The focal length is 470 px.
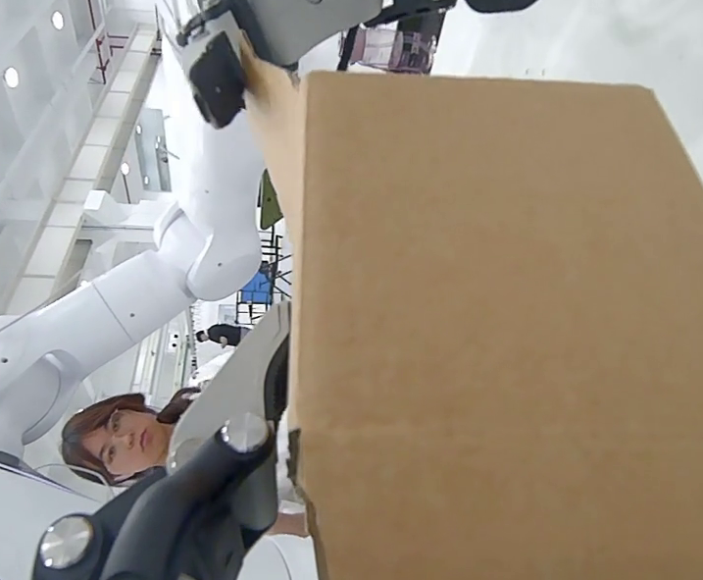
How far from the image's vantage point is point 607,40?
268 mm

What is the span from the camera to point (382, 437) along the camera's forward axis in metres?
0.060

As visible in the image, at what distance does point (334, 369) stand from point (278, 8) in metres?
0.173

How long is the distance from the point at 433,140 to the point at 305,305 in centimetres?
4.5

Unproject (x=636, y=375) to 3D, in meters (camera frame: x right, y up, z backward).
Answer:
(0.041, -0.012, -0.068)

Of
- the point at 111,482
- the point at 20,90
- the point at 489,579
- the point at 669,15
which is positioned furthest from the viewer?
the point at 20,90

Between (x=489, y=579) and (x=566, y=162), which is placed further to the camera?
(x=566, y=162)

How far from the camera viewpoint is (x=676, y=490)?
61mm

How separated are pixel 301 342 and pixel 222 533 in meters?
0.037

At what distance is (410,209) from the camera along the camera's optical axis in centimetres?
8.2

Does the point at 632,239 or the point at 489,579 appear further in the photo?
the point at 632,239

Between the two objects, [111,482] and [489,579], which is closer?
[489,579]

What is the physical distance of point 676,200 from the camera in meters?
0.088

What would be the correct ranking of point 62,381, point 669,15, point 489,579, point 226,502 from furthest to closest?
point 62,381 → point 669,15 → point 226,502 → point 489,579

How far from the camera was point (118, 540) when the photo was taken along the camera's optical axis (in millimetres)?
64

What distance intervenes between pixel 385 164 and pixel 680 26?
8.87 inches

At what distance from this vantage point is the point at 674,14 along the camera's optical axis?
8.77 inches

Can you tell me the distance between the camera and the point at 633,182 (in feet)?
0.296

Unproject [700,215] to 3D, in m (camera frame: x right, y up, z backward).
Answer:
(0.064, 0.014, -0.086)

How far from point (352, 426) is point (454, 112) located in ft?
0.226

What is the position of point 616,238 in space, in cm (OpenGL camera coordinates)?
(4.6, 0.9, -8.2)

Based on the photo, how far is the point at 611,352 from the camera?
0.070 metres

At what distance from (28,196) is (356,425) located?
653.5 centimetres
